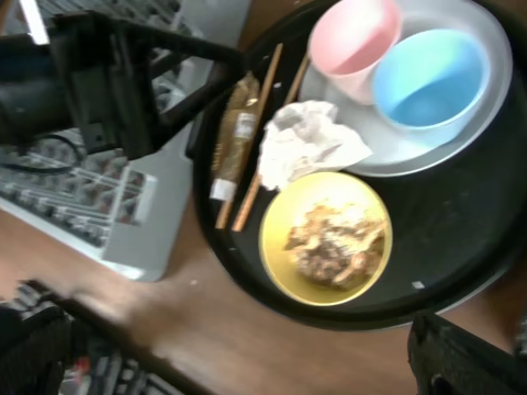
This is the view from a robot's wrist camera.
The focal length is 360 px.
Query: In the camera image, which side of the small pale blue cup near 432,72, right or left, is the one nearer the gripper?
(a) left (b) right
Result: (a) left
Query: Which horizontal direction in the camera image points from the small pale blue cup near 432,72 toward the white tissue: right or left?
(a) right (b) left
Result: (b) left
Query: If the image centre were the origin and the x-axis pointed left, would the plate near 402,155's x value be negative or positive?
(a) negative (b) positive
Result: (a) negative
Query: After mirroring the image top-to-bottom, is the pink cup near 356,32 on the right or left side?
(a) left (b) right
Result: (b) right
